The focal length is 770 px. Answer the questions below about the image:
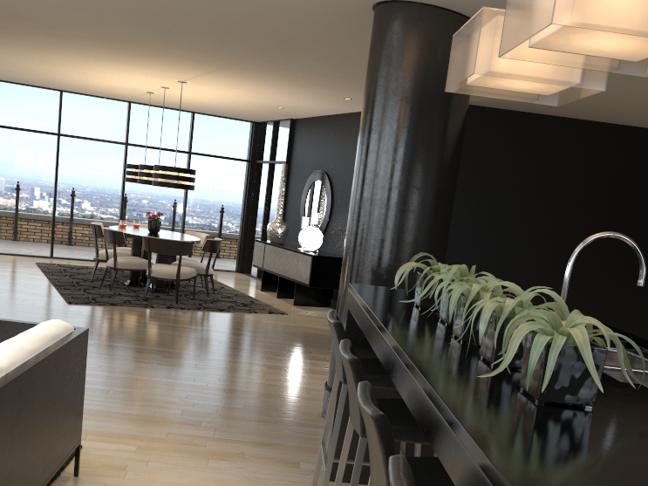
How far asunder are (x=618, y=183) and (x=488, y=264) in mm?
1733

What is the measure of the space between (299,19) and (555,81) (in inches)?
117

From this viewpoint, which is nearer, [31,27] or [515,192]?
[31,27]

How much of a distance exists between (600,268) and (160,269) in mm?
5302

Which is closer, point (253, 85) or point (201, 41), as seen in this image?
point (201, 41)

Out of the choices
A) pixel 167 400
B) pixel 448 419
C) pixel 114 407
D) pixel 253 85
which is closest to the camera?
pixel 448 419

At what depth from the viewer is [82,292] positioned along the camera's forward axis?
9.49 meters

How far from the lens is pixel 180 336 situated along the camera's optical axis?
24.8 ft

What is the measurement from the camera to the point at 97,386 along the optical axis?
5345 millimetres

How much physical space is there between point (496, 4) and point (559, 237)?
15.6ft

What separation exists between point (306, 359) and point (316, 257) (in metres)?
3.28

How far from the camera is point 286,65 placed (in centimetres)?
781

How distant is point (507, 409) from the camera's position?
1683 mm

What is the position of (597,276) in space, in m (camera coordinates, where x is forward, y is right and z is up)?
(9.11, 3.21, -0.40)

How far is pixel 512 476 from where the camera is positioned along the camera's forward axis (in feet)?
4.01

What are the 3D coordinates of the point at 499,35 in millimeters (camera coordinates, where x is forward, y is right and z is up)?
(3195, 694, 813)

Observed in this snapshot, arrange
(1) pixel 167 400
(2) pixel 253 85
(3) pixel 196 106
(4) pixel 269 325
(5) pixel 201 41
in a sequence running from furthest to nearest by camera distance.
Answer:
(3) pixel 196 106 → (2) pixel 253 85 → (4) pixel 269 325 → (5) pixel 201 41 → (1) pixel 167 400

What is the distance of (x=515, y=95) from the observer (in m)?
3.75

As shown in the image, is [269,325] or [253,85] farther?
[253,85]

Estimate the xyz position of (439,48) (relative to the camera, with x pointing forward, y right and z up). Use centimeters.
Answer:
(504, 72, 121)

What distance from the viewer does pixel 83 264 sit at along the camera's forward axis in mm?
12596

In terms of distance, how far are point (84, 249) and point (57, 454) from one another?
10402 mm

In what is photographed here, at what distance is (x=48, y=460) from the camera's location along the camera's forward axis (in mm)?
3106
